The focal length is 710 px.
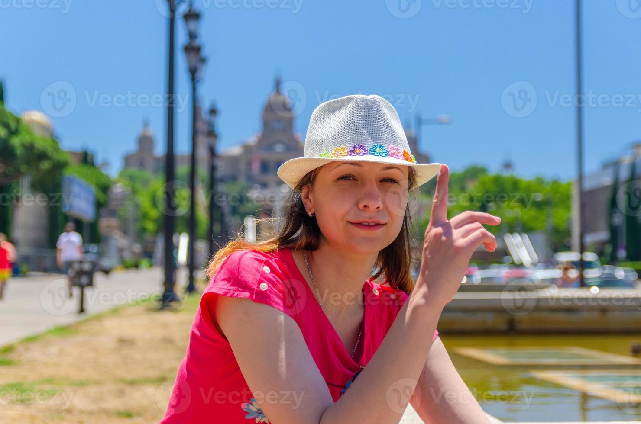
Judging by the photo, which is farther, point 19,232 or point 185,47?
point 19,232

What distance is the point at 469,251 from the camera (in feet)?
5.13

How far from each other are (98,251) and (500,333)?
4491cm

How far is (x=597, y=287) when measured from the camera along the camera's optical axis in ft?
66.2

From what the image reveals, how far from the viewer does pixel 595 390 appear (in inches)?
221

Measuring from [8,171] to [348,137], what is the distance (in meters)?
34.8

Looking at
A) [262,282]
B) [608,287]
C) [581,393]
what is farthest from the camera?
[608,287]

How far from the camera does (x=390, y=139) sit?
6.15 feet

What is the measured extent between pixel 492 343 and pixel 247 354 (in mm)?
8108

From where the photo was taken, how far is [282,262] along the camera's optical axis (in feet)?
6.20

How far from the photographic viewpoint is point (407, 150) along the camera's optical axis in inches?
75.2

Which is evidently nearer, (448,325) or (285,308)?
(285,308)

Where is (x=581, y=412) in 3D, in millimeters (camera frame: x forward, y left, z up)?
(4695, -1731, -1331)

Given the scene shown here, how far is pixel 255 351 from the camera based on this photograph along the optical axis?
1630 millimetres

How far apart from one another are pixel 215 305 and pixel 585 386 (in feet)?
16.2

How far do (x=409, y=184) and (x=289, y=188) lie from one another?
412mm

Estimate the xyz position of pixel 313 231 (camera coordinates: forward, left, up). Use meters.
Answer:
(2.03, 0.02, -0.06)

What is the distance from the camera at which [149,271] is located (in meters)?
51.7

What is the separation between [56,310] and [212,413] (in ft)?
36.0

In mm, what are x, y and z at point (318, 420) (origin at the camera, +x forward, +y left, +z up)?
(1573, 4, -463)

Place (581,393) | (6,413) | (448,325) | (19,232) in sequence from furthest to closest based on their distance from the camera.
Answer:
(19,232)
(448,325)
(581,393)
(6,413)

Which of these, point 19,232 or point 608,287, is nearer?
point 608,287

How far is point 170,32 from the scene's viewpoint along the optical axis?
12812mm
